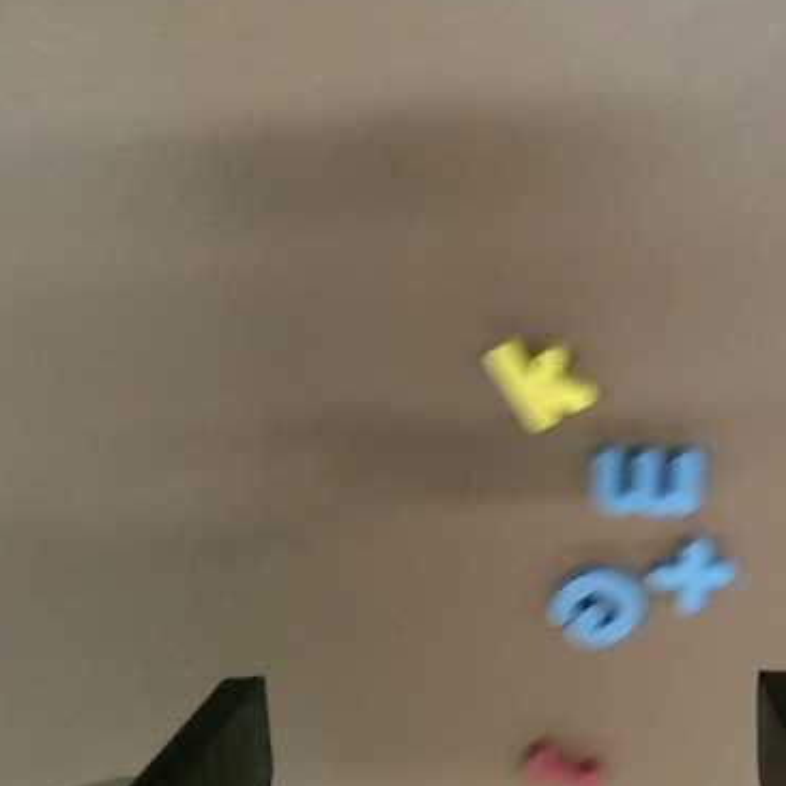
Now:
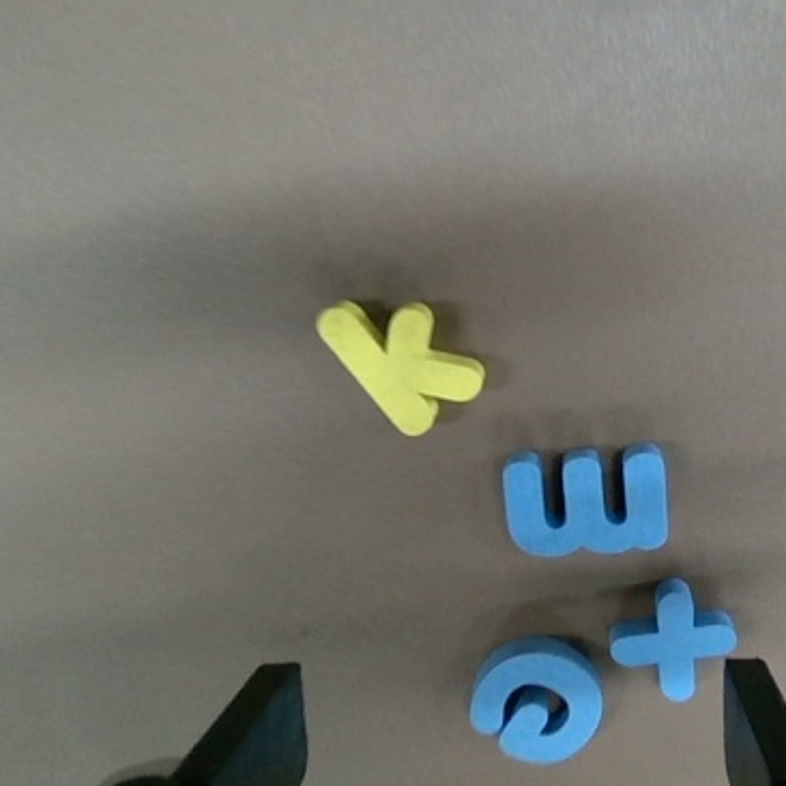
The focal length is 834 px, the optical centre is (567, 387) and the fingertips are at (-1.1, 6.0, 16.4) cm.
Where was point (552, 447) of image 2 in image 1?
[631, 442]
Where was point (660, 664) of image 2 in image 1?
[680, 589]
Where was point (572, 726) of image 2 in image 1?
[615, 625]
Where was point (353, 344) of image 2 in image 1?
[503, 371]
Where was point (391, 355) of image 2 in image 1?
[531, 379]
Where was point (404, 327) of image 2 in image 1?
[545, 362]
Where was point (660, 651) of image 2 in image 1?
[681, 581]
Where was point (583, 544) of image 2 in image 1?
[639, 507]
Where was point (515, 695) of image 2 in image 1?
[579, 603]
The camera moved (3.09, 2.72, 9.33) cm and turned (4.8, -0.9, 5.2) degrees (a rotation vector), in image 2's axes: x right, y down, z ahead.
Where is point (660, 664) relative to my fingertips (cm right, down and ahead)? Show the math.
In image 1: (680, 589)
Lens distortion: small
Without the rotation = (680, 589) rotated by (-4.8, 0.9, -5.2) degrees = (718, 653)
Parallax in x = 718 - 660 = 58 px
Pixels from centre = 718 - 567 = 151 px
Depth = (focal length × move right - pixels from centre × move ahead) / parallax = (834 × 3.09 - 151 × 9.33) / 58 = (2577.06 - 1408.83) / 58 = 1168.23 / 58 = 20.1 cm
Right of the camera = (x - centre x) × depth / focal length = (660 - 567) × 20.1 / 834 = 2.2 cm
Down from the camera = (y - centre y) × depth / focal length = (664 - 387) × 20.1 / 834 = 6.7 cm
From the fingertips = (right, down, depth) - fingertips = (2.2, 6.7, 20.1) - (-1.1, 6.0, 16.4) = (3.3, 0.7, 3.7) cm
Is that point where the fingertips would close? no
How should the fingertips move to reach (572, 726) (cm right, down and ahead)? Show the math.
In image 1: (615, 625)
Lens distortion: small
Without the rotation = (615, 625) rotated by (-4.8, 0.9, -5.2) degrees = (655, 697)
Parallax in x = 655 - 572 = 83 px
Pixels from centre = 655 - 567 = 88 px
Depth = (focal length × move right - pixels from centre × move ahead) / parallax = (834 × 3.09 - 88 × 9.33) / 83 = (2577.06 - 821.04) / 83 = 1756.02 / 83 = 21.2 cm
Right of the camera = (x - centre x) × depth / focal length = (572 - 567) × 21.2 / 834 = 0.1 cm
Down from the camera = (y - centre y) × depth / focal length = (726 - 387) × 21.2 / 834 = 8.6 cm
From the fingertips = (right, down, depth) - fingertips = (0.1, 8.6, 21.2) - (-1.1, 6.0, 16.4) = (1.2, 2.6, 4.8) cm
Is that point where the fingertips would close? no
